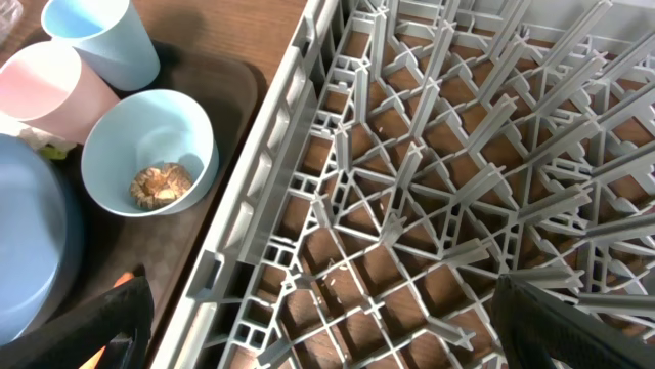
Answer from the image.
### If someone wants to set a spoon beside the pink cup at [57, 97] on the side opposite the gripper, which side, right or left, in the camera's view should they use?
Left

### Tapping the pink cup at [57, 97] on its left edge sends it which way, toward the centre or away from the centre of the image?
Toward the centre

